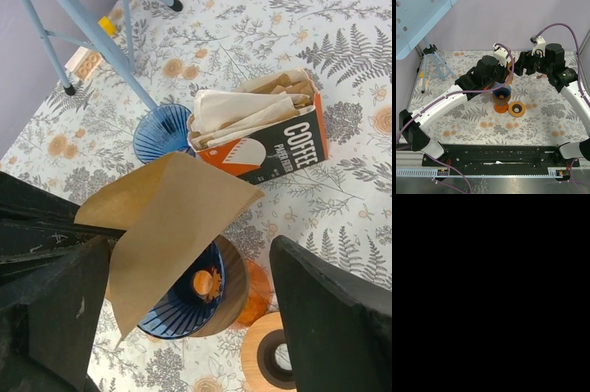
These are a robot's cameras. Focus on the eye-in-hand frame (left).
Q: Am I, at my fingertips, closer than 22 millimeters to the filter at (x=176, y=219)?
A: yes
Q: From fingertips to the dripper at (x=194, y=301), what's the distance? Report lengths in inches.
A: 8.4
